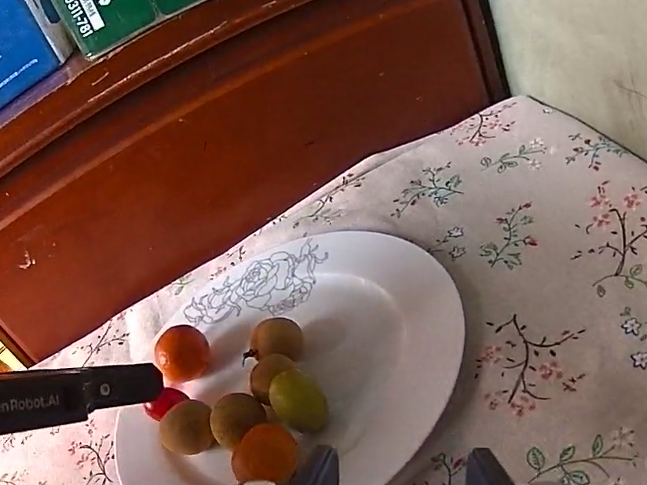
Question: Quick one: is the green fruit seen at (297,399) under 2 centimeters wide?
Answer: Nope

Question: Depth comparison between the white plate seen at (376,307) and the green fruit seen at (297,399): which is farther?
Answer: white plate

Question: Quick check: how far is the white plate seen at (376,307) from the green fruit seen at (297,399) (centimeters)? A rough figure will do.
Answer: 8

